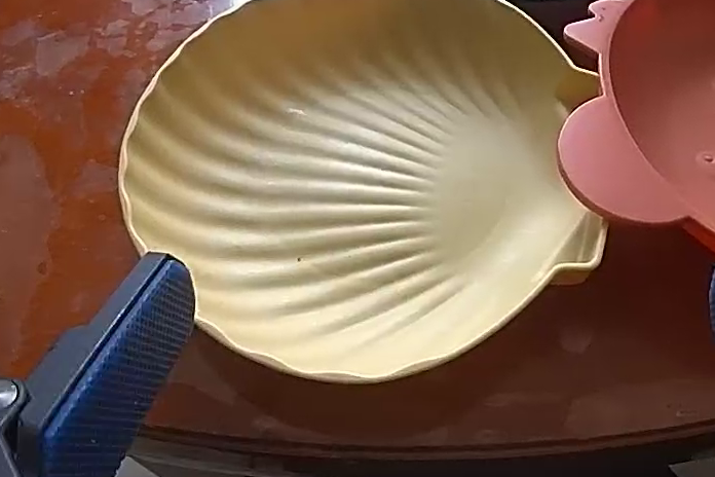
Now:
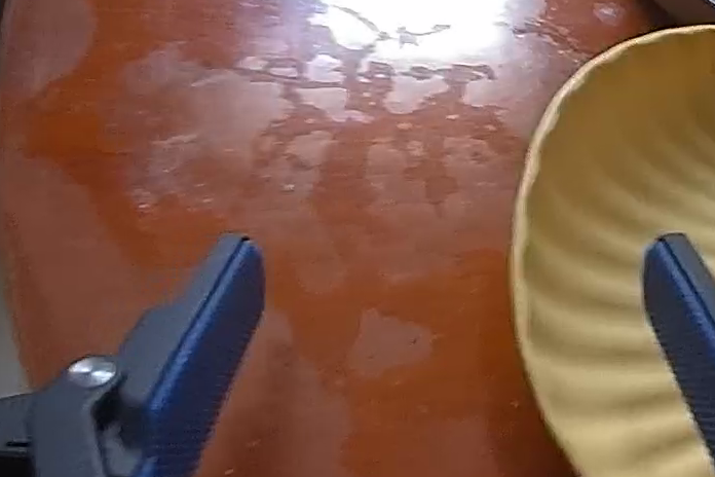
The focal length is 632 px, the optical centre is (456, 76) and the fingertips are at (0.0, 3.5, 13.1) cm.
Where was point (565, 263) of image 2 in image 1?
[175, 148]
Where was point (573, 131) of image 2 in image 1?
[194, 62]
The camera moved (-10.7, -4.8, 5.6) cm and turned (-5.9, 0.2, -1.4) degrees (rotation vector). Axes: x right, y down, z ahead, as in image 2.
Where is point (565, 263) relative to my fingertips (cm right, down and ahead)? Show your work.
In image 1: (175, 148)
Lens distortion: noticeable, but triangulation still works here
Corrected for the turn = (175, 148) rotated by (5.9, -0.2, 1.4) degrees = (173, 76)
Parallax in x = 173 - 565 = -392 px
Pixels from centre = 173 - 456 = -283 px
Depth = (focal length * move right - pixels from centre * move ahead) / parallax = (632 * (-10.7) - (-283) * 5.6) / (-392) = (-6762.4 - (-1584.8)) / (-392) = -5177.6 / (-392) = 13.2 cm
Right of the camera ~ 2.4 cm
Down from the camera ~ 4.1 cm
From the fingertips = (right, down, depth) - fingertips = (2.4, 4.1, 13.2) - (0.0, 3.5, 13.1) = (2.4, 0.6, 0.1) cm
Between the fingers? maybe
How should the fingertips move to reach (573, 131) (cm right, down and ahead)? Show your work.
In image 1: (194, 62)
Lens distortion: noticeable, but triangulation still works here
Corrected for the turn = (194, 62) rotated by (5.9, -0.2, 1.4) degrees = (190, -10)
Parallax in x = 190 - 573 = -383 px
Pixels from centre = 190 - 456 = -266 px
Depth = (focal length * move right - pixels from centre * move ahead) / parallax = (632 * (-10.7) - (-266) * 5.6) / (-383) = (-6762.4 - (-1489.6)) / (-383) = -5272.8 / (-383) = 13.8 cm
Right of the camera = (x - centre x) * depth / focal length = (573 - 456) * 13.8 / 632 = 2.6 cm
Down from the camera = (y - centre y) * depth / focal length = (131 - 76) * 13.8 / 632 = 1.2 cm
From the fingertips = (right, down, depth) - fingertips = (2.6, 1.2, 13.8) - (0.0, 3.5, 13.1) = (2.6, -2.3, 0.7) cm
Between the fingers? no
